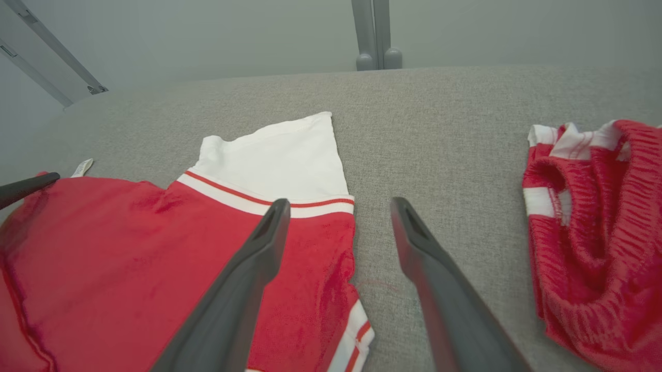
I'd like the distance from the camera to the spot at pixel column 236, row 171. 0.225 meters
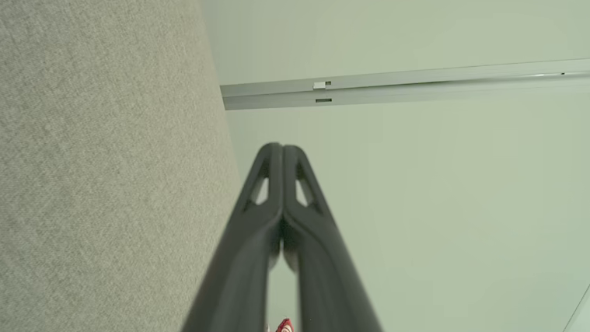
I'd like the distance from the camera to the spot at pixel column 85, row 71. 0.187 meters
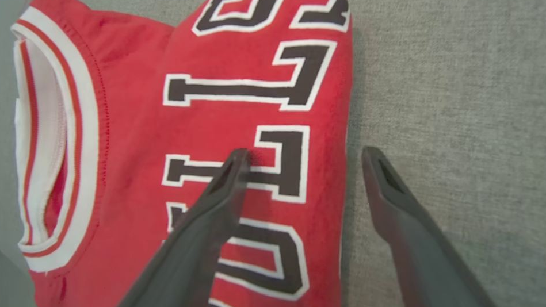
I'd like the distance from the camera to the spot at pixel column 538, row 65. 0.089 meters
